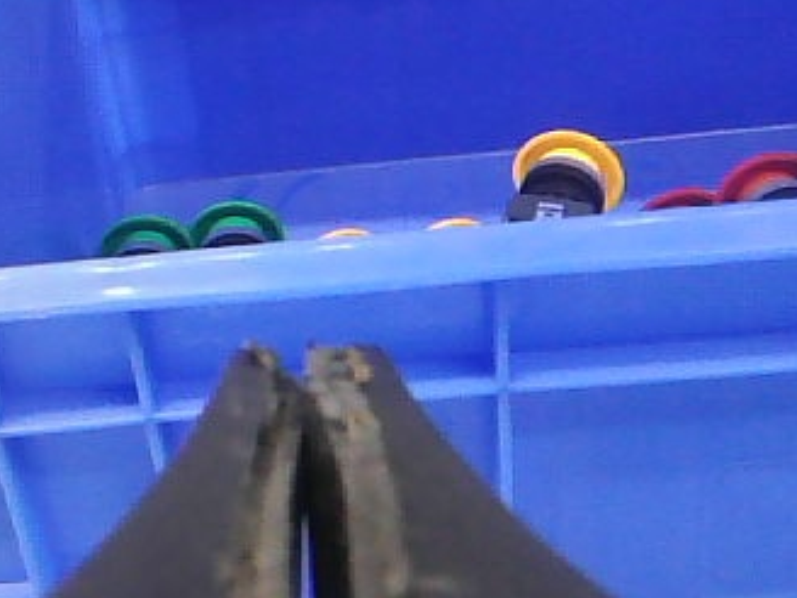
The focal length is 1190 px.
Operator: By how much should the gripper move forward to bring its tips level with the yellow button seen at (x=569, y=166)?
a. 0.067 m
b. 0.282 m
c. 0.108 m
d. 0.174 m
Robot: b
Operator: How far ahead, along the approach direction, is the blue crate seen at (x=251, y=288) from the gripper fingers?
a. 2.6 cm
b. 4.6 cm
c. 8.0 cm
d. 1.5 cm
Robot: c
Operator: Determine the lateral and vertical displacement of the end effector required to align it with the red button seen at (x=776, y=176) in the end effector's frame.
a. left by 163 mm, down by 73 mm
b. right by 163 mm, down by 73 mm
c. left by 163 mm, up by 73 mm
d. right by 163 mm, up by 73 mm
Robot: b
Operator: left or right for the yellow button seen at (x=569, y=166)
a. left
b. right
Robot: b
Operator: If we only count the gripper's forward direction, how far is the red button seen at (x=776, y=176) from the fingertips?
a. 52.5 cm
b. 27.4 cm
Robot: b
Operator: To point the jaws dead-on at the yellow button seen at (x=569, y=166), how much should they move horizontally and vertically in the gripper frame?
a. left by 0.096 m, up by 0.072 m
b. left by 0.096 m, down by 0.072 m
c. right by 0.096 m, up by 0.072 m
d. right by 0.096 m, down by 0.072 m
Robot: d
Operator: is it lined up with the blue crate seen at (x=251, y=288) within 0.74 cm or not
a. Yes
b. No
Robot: b
